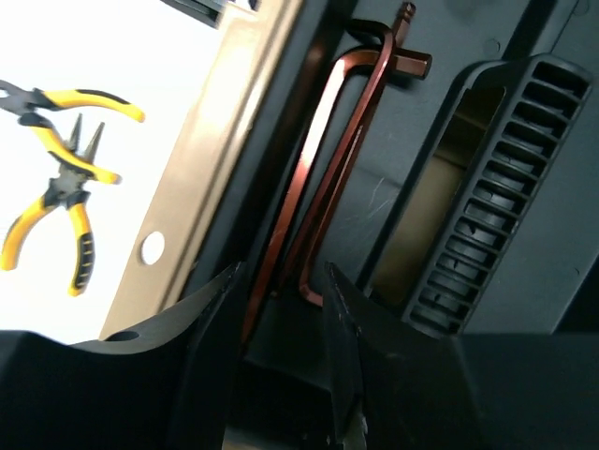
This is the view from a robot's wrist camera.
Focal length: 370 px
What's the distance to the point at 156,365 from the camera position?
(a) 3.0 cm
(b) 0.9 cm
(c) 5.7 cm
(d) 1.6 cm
(c) 5.7 cm

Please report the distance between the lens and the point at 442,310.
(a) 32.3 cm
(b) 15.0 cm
(b) 15.0 cm

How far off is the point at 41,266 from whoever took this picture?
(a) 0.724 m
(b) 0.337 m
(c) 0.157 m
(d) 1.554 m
(b) 0.337 m

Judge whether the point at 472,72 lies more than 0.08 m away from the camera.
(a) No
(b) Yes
(b) Yes

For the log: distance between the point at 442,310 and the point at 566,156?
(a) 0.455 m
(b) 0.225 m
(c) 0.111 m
(c) 0.111 m

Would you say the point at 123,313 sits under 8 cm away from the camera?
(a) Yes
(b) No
(b) No

